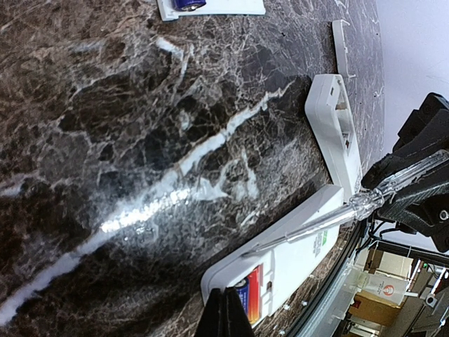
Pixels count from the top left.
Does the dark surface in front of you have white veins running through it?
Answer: Yes, the dark surface has white veins running through it.
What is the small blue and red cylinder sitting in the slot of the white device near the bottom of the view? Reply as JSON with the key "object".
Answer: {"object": "battery"}
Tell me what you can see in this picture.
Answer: A dark, white-veined marble-look surface holds several white plastic items, one with a battery in an open slot, while black gripper parts reach in and a cluttered area shows in the background.
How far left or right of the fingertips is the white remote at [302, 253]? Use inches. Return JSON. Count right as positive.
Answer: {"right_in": 1.9}
